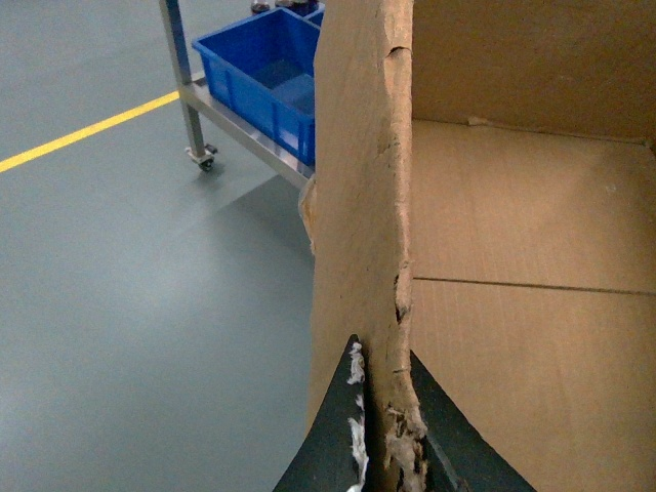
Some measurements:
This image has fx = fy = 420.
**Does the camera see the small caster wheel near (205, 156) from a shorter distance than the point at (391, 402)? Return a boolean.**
false

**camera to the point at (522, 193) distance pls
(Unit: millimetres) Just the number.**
337

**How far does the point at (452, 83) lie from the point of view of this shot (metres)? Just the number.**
0.318

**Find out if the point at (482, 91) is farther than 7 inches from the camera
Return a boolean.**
true

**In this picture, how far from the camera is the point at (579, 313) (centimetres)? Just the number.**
29.5

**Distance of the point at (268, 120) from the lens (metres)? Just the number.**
1.066

